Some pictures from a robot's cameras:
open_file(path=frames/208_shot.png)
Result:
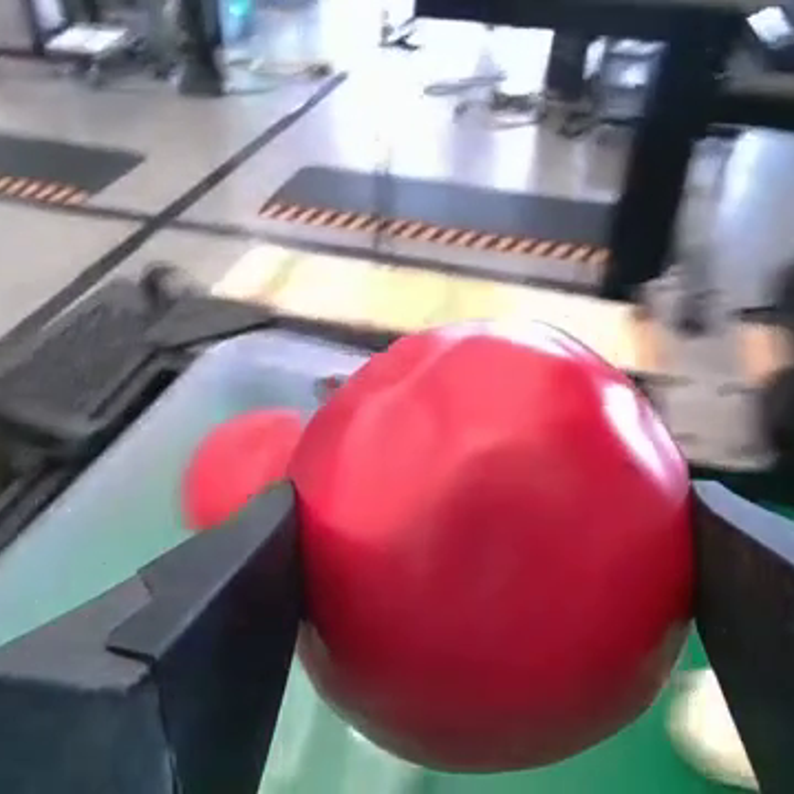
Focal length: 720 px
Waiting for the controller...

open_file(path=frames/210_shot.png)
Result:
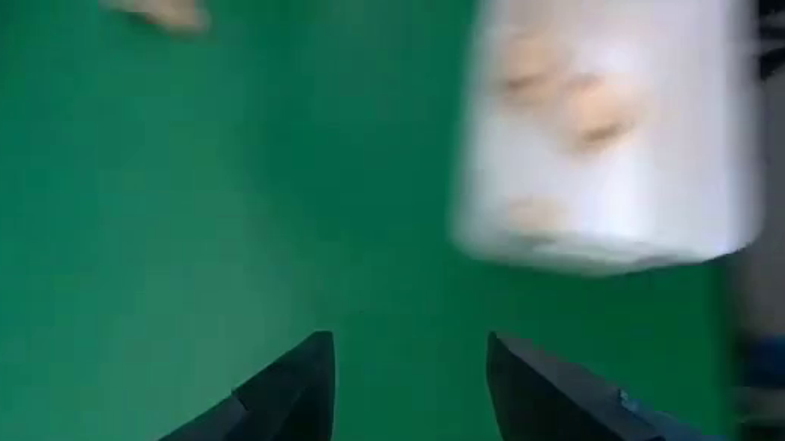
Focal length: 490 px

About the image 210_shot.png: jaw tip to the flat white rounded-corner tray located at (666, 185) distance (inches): 10
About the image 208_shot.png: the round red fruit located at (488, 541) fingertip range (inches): 1
